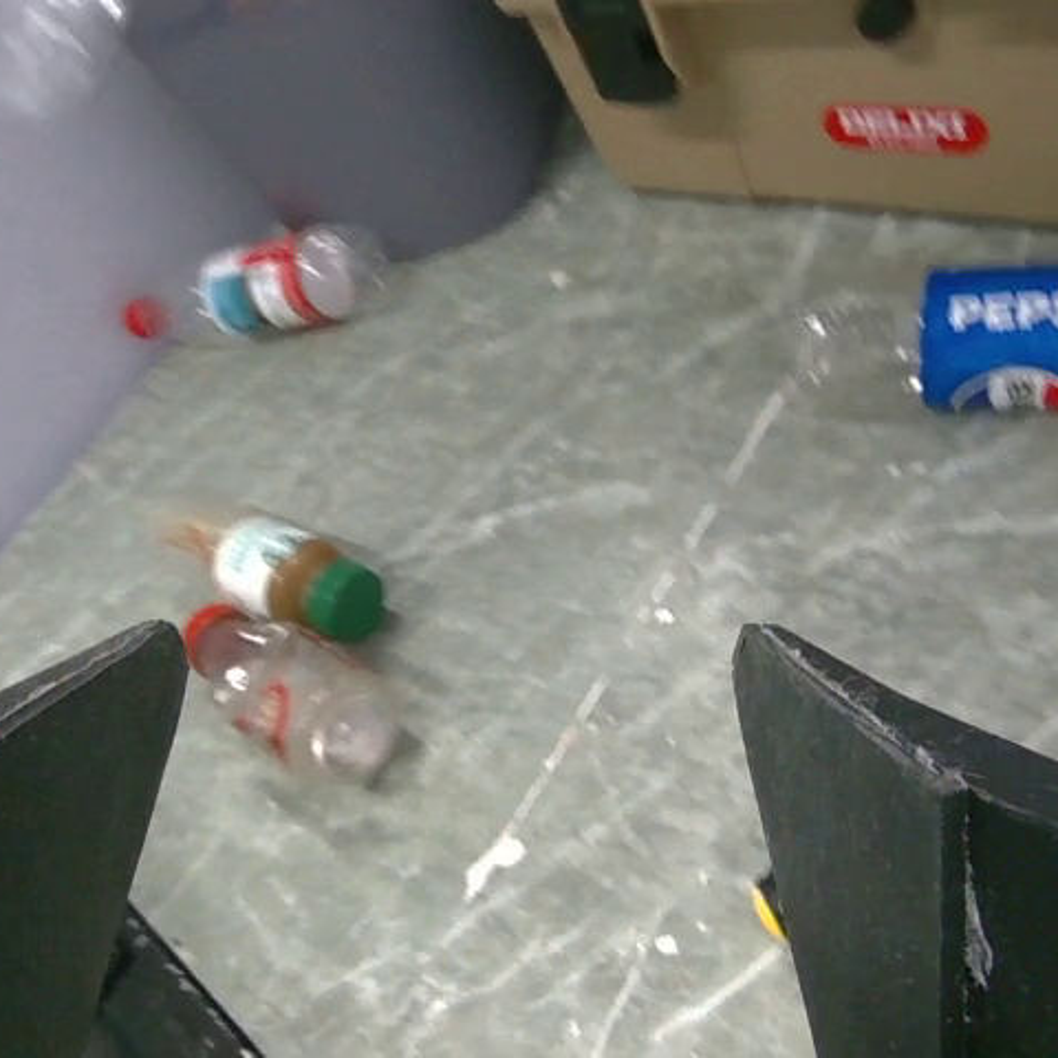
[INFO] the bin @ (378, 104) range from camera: 57.8cm
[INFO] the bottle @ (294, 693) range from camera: 43.1cm
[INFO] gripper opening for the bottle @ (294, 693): 5.3cm
